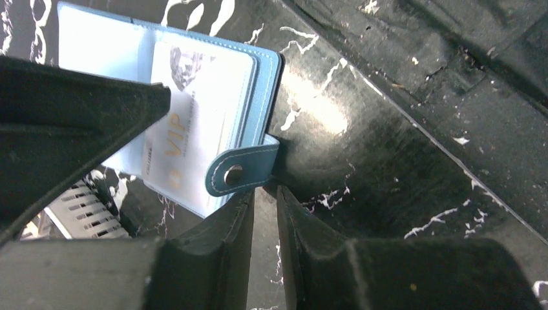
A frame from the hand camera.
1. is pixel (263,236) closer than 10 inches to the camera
Yes.
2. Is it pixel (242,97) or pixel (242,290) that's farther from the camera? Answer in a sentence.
From the camera's viewpoint, the farther of pixel (242,97) and pixel (242,290) is pixel (242,97).
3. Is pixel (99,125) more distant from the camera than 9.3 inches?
No.
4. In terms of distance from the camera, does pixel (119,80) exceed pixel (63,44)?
No.
